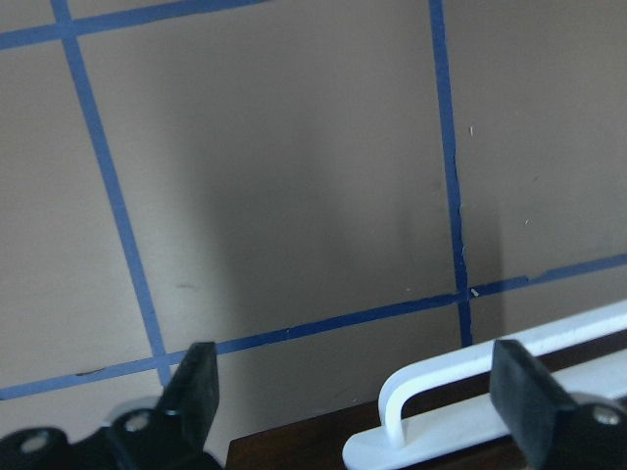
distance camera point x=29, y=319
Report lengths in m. 0.333 metres.
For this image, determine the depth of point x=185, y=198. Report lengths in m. 0.325 metres.
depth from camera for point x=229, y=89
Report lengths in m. 0.311 metres.
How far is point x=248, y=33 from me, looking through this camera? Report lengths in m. 0.304 metres.
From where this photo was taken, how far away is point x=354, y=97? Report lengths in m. 0.321 metres.
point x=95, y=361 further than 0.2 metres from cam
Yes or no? Yes.
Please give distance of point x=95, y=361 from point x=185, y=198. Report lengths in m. 0.145 metres.
